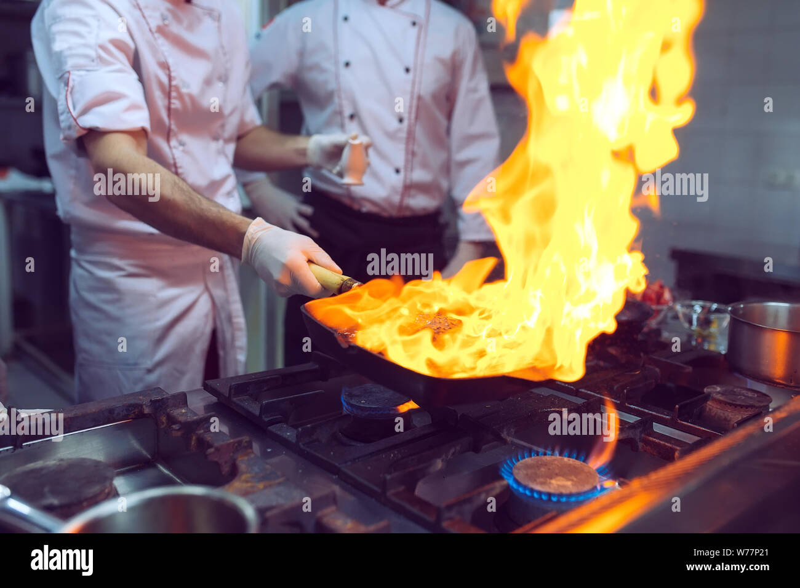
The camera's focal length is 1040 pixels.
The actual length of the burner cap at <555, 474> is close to 8.7 centimeters.
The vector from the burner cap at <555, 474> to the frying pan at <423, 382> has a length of 16.1 centimeters.
